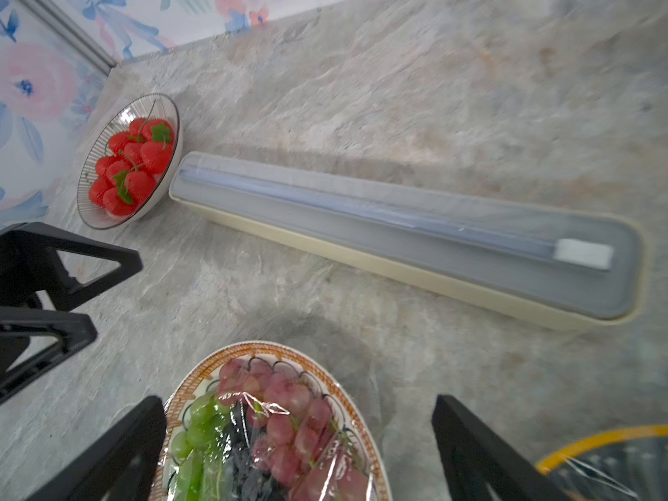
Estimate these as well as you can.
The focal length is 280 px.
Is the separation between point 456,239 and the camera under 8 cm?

nope

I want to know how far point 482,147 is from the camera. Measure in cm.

Measured from the camera, point 482,147 is 25.9 cm away.

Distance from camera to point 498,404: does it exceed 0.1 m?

yep

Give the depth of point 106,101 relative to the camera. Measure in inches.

The z-distance from the camera to point 106,101 is 20.5 in.

